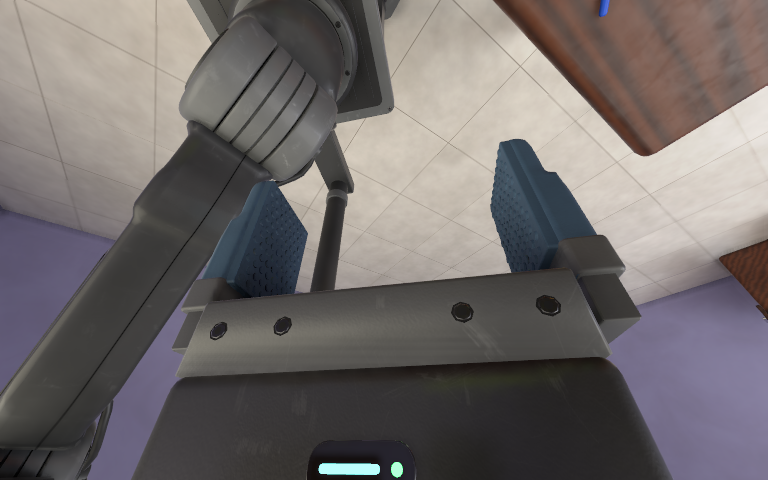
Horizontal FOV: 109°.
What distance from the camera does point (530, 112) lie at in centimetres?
129.1

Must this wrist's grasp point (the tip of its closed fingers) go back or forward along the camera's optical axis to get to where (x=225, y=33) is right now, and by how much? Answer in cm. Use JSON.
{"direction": "forward", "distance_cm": 4.2}

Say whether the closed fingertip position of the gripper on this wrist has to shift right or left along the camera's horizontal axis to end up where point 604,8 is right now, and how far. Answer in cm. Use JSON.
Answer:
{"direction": "right", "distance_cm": 30.9}

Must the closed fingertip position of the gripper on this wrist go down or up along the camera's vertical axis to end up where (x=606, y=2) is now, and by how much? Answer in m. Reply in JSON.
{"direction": "up", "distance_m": 0.309}

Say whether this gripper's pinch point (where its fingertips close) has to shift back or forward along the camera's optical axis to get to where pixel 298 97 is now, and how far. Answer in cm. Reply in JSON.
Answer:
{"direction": "forward", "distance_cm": 6.9}

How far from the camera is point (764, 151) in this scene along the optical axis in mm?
1444

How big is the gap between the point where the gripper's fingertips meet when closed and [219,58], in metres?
0.141

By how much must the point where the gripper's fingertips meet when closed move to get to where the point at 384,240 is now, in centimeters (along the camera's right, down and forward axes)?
(0.2, 2.5, 191.3)

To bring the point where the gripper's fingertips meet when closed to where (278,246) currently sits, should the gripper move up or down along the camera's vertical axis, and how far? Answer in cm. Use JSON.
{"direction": "down", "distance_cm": 2.4}

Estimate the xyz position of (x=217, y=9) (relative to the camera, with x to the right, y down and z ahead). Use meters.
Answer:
(-0.172, -0.237, 0.286)

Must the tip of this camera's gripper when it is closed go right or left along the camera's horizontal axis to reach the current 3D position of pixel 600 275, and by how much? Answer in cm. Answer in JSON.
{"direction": "right", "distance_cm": 5.1}

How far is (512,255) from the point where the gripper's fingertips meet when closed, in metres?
0.060

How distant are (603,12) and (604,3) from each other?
0.036 ft

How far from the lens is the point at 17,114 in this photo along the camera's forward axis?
1313 mm

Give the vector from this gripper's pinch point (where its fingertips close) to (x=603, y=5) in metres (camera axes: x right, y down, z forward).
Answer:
(0.306, -0.307, 0.259)

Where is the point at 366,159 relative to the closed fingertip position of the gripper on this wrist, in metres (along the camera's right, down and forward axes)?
(-0.096, -0.414, 1.367)

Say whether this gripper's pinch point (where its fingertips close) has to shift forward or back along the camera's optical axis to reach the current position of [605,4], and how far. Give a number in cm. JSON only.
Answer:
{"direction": "forward", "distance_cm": 25.7}

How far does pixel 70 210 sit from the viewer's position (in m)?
1.816
